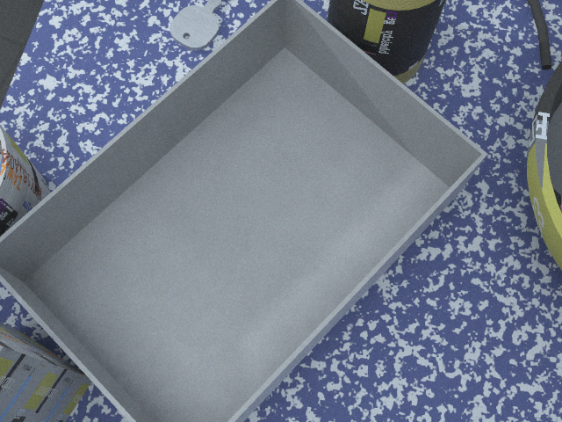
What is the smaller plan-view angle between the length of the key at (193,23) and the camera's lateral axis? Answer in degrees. 56
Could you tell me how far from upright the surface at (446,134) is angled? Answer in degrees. 0
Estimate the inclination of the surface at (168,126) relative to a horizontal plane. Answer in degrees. 90
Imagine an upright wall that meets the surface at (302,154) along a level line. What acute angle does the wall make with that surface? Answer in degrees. 90
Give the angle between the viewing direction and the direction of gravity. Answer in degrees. 19
